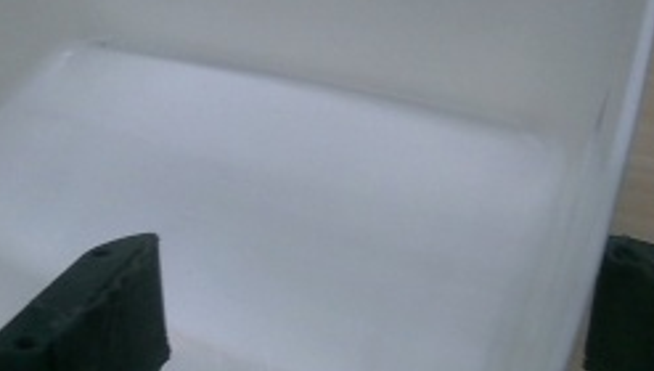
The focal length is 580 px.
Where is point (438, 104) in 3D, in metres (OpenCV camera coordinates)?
(0.047, -0.034, 0.245)

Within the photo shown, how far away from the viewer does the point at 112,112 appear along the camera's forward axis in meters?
0.27

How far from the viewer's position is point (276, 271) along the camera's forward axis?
0.20 metres

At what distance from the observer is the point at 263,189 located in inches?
9.05

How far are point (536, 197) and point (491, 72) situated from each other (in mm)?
53

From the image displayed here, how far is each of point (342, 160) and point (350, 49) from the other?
5.2 cm

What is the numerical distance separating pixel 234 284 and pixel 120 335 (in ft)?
0.43

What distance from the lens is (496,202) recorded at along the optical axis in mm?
212

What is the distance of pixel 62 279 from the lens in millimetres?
76

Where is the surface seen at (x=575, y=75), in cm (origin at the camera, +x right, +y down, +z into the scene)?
(8.8, -3.9, 20.8)

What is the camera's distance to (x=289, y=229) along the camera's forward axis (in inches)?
8.50

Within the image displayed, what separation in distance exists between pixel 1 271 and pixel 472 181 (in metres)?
0.19

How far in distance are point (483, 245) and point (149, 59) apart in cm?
19.1

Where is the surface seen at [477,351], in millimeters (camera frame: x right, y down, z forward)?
(47, 52, 178)

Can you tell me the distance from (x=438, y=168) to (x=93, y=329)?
0.567ft

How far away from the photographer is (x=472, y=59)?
229 mm

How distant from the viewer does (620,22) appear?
0.18 metres

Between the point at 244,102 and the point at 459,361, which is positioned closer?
the point at 459,361

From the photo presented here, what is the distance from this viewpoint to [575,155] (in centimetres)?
21.4

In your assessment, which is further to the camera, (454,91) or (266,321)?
(454,91)

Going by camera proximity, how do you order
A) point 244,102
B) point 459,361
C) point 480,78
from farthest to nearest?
point 244,102 → point 480,78 → point 459,361

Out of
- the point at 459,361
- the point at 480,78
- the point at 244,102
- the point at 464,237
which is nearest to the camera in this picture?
the point at 459,361

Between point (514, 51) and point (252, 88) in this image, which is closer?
point (514, 51)
